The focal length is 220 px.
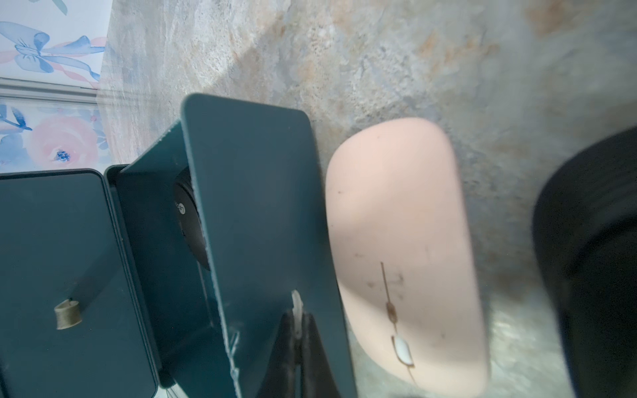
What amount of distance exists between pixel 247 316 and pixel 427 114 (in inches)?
4.10

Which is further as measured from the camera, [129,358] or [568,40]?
[129,358]

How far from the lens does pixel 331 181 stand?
10.7 centimetres

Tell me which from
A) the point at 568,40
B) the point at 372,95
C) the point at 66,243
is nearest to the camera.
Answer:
the point at 568,40

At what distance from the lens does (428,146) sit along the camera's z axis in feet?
0.26

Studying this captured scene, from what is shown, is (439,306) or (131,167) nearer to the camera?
(439,306)

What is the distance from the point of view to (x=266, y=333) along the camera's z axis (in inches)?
3.60

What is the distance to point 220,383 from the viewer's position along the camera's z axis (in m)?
0.19

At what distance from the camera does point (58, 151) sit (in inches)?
21.07

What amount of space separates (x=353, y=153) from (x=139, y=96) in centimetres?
36.9

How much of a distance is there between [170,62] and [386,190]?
27.0cm

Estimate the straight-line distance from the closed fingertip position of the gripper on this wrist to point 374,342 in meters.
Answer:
0.04

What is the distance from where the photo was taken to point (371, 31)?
3.96 inches

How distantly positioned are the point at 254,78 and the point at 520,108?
0.14m

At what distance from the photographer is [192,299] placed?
0.24 meters

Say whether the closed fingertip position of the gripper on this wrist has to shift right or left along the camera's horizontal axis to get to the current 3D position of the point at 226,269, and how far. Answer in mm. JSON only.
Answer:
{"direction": "left", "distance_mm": 29}

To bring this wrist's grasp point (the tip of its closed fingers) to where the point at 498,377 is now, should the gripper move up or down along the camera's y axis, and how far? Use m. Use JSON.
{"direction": "down", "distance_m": 0.018}

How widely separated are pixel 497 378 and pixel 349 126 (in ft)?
0.40

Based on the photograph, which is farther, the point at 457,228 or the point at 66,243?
the point at 66,243

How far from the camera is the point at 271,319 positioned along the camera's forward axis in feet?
0.31

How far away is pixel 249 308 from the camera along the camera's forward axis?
87 millimetres

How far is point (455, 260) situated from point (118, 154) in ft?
2.06

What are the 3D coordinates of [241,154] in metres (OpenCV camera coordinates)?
(-0.025, -0.017, 0.090)

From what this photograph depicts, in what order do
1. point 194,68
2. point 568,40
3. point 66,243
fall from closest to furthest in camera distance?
point 568,40
point 66,243
point 194,68

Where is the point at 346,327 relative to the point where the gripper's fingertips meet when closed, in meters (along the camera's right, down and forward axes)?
(0.026, 0.024, 0.044)

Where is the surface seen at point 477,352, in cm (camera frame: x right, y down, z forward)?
(6.0, 5.0, 7.8)

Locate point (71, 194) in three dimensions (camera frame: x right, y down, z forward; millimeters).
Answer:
(-176, -3, 168)
